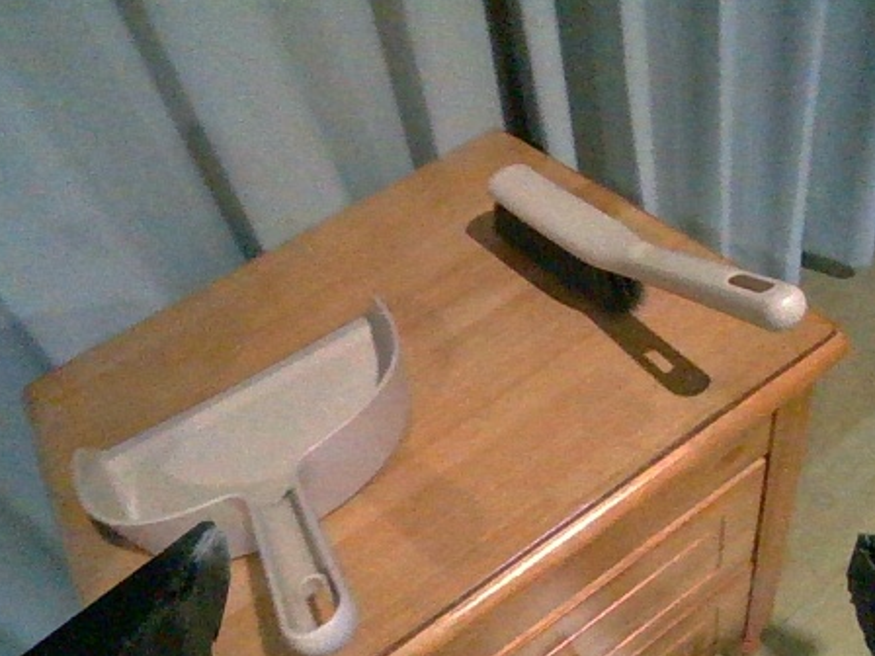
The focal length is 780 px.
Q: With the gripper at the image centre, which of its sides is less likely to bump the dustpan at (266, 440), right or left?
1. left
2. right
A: 2.
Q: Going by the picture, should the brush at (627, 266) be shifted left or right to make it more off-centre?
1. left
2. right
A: 2.
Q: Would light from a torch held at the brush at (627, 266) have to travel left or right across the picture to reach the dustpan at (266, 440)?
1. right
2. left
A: 2.
